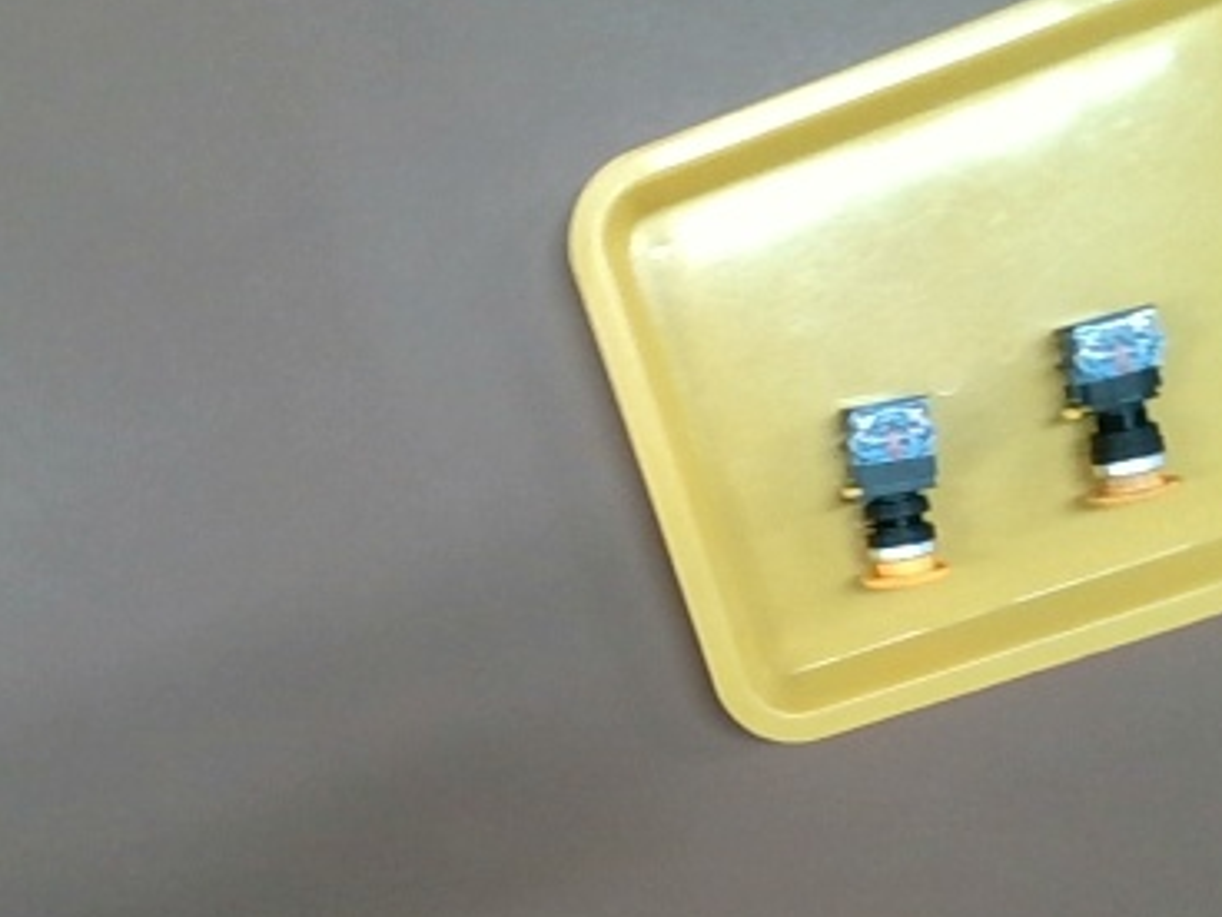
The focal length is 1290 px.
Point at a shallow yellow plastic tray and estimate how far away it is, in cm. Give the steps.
Position in the image: (1187, 131)
Edges: (955, 32), (1155, 630)
Span in pixels = √((1155 - 955)² + (630 - 32)²) = 631 px
Physical span ≈ 26.3 cm
Depth = focal length · physical span / span in pixels = 1290 · 26.3 / 631 = 53.8 cm
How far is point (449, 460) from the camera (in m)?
0.58
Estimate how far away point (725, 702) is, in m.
0.58
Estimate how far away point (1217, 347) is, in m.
0.55
